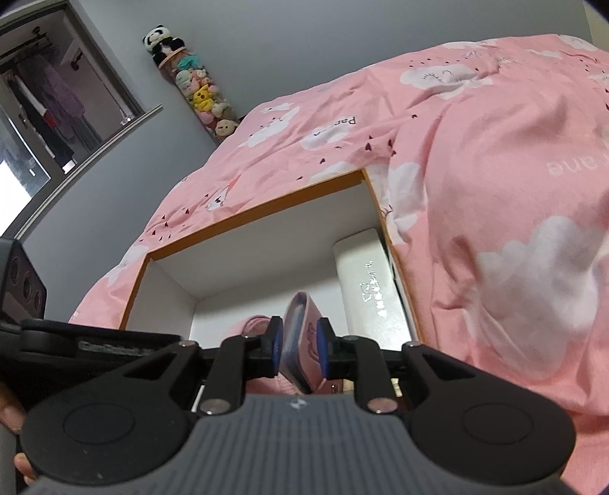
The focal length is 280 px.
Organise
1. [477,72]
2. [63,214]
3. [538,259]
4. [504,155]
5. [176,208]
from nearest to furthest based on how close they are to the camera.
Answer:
1. [538,259]
2. [504,155]
3. [477,72]
4. [176,208]
5. [63,214]

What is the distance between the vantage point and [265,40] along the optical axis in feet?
5.278

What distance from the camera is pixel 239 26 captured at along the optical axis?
1.537 metres

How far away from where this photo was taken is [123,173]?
145.0 cm

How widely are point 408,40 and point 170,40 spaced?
174.8 cm

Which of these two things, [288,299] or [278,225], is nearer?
[278,225]

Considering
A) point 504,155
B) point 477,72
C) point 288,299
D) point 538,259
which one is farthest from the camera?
point 477,72

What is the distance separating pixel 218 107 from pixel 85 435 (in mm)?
2342

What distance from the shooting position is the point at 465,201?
8.52 inches

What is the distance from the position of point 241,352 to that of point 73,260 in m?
1.553

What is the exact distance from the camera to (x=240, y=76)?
1.854 m

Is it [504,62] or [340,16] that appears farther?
[340,16]

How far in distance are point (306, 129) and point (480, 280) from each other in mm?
608

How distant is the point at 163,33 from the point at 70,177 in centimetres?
136.7

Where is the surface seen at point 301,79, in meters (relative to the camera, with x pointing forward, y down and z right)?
(1.810, -1.300, 0.013)

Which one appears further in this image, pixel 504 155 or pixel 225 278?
pixel 225 278

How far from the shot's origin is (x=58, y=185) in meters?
1.096

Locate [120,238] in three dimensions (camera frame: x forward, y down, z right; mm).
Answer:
(1404, -108, -1025)

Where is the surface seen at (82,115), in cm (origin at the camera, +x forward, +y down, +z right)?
(170.0, -121.9, -188.1)

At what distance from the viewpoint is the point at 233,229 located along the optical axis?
1.040 feet

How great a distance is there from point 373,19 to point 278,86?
0.886 m

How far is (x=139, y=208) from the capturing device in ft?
5.052

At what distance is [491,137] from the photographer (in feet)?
0.726
